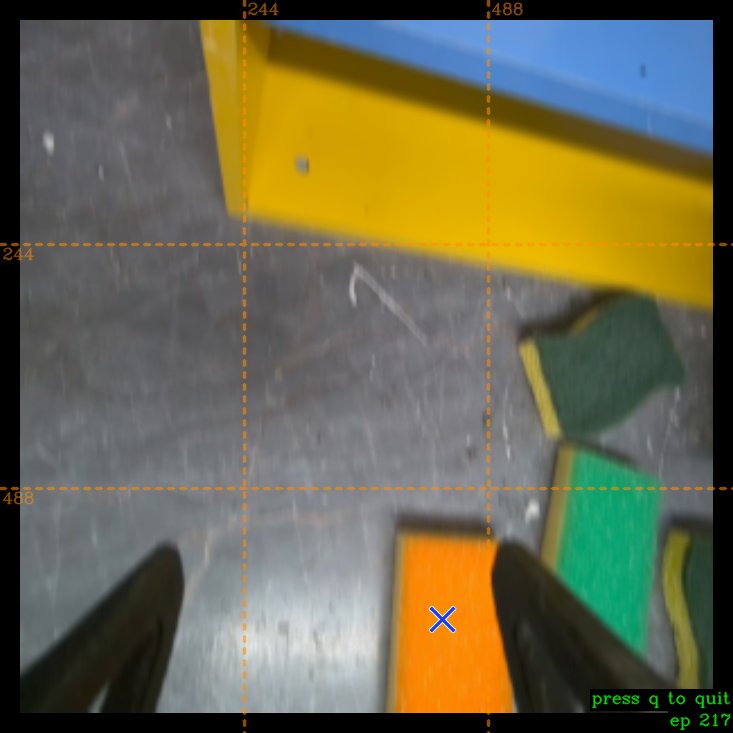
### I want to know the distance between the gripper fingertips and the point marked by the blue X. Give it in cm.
The gap between the jaw tips and the point marked by the blue X is about 16.3 cm.

